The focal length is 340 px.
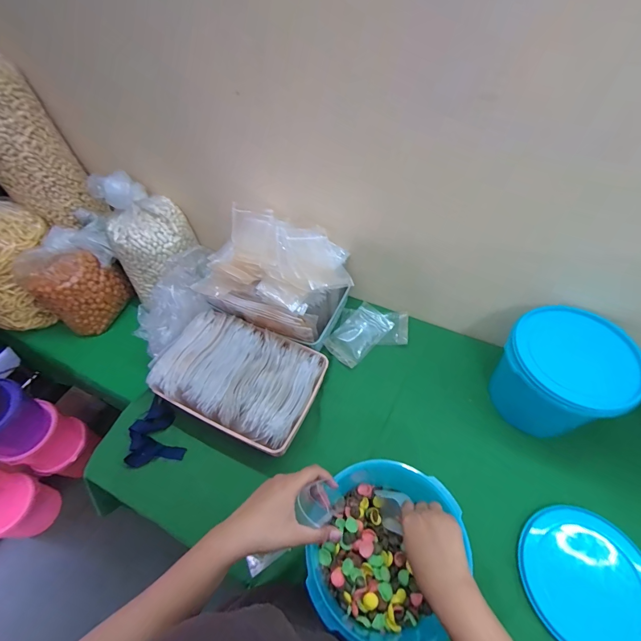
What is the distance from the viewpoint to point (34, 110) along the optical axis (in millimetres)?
875

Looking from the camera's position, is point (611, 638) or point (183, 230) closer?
point (611, 638)

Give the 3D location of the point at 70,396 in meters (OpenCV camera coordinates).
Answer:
(-0.977, 0.295, 1.336)

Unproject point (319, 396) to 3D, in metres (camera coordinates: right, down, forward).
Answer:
(-0.001, 0.167, 0.753)

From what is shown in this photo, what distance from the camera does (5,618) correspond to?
3.486 feet

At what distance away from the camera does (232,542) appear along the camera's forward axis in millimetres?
390

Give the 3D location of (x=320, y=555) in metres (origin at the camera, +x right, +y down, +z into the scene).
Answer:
(0.000, 0.338, 0.493)

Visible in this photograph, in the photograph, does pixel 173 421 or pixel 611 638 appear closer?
pixel 611 638

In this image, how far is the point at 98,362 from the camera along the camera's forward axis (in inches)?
56.44

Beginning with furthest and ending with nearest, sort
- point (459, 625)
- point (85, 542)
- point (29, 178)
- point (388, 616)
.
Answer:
point (85, 542), point (29, 178), point (388, 616), point (459, 625)

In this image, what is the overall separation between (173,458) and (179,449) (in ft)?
0.063

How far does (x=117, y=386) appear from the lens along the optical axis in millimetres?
1540

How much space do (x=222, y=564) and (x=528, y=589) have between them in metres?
0.501

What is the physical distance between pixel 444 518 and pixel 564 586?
0.993 ft

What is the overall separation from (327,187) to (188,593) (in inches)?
27.75

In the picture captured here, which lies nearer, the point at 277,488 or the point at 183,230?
the point at 277,488

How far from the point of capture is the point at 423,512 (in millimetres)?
450

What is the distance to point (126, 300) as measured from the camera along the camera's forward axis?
3.443 feet

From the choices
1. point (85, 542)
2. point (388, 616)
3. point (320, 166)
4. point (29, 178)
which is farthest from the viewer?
point (85, 542)

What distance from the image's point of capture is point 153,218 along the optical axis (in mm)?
931

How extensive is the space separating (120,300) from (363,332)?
0.736m

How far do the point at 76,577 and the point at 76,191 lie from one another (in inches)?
48.40

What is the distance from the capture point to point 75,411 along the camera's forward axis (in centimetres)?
136.5
